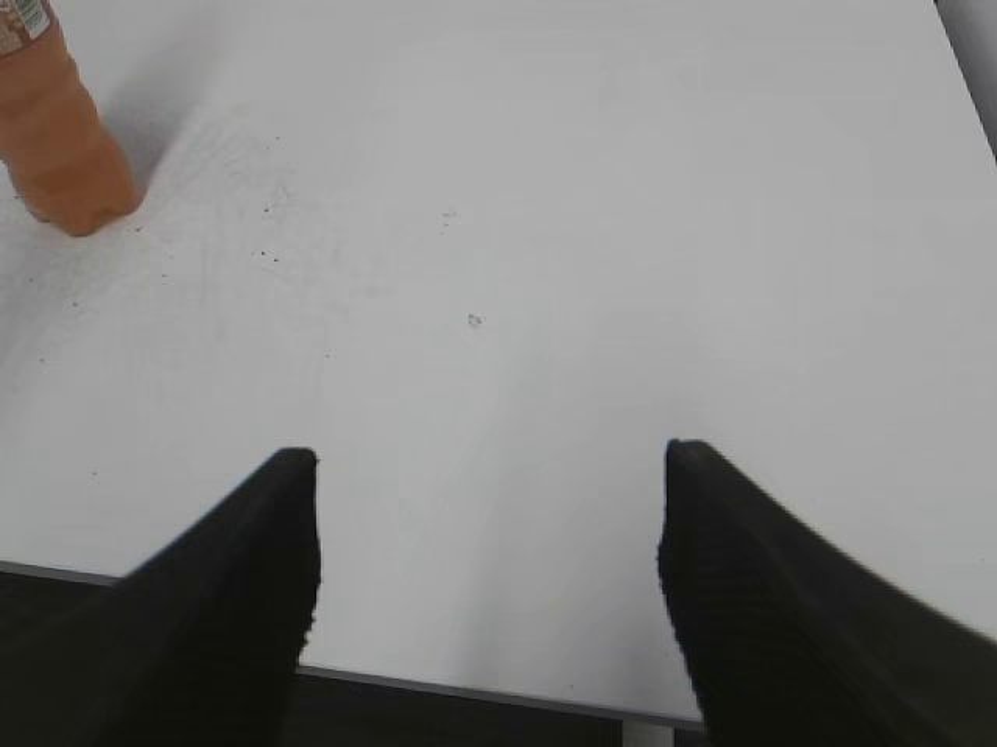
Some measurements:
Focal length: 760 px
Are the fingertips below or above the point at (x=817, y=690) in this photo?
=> Above.
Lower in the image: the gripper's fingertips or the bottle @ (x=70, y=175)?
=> The gripper's fingertips.
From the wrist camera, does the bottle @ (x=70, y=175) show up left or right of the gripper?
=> Left.
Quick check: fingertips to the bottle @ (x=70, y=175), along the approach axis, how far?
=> 0.331 metres.
